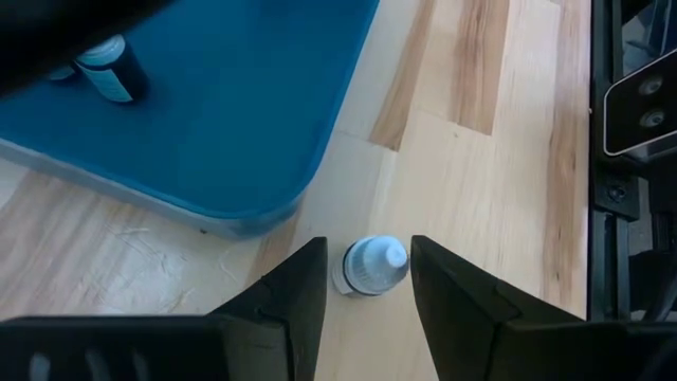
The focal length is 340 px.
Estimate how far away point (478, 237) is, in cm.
15.5
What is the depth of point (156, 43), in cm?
15.7
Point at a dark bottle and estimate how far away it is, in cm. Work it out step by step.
Position in the image: (109, 65)
Edge pixels: (94, 85), (137, 61)
Size in the image = √((137 - 94)² + (85 - 61)²) = 49 px
Actual size ≈ 1.8 cm
Distance from the camera = focal length × actual size / size in the image = 340 × 1.8 / 49 = 12.5 cm
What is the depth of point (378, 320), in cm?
13.5
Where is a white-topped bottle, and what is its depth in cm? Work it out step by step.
Position in the image: (372, 268)
Edge pixels: (370, 236), (370, 295)
Size in the image = 295 - 236 = 59 px
Actual size ≈ 2.0 cm
Distance from the camera = focal length × actual size / size in the image = 340 × 2.0 / 59 = 11.5 cm
